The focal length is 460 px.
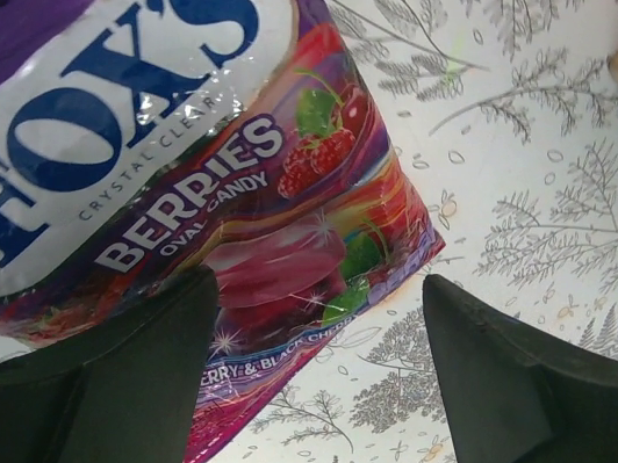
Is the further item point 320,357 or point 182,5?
point 320,357

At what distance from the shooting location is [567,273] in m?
0.248

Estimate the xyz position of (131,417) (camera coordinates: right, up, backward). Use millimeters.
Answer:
(-33, -35, -86)

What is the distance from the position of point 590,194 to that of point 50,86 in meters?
0.232

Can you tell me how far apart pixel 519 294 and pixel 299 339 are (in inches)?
5.74

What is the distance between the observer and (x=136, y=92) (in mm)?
93

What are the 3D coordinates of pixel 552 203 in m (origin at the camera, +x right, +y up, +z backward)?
(0.116, 0.013, -0.213)

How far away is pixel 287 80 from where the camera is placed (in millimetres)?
105

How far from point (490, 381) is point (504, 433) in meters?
0.010

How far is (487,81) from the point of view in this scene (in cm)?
16.4

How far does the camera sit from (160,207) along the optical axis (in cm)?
11.1

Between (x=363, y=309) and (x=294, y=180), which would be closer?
(x=294, y=180)

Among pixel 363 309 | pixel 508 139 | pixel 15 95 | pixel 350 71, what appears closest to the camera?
pixel 15 95

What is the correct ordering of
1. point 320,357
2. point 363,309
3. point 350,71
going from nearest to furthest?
point 350,71, point 363,309, point 320,357

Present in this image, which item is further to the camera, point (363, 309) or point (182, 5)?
point (363, 309)

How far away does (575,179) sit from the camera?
0.691 feet

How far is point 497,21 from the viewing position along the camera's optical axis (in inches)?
6.02

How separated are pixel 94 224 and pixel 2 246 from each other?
0.75 inches

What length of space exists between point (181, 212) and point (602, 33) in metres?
0.174

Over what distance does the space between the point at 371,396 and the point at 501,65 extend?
16.9 cm

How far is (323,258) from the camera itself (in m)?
0.142

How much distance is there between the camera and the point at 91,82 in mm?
89

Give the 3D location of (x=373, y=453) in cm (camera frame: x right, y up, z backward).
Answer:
(3.8, -13.1, -26.8)
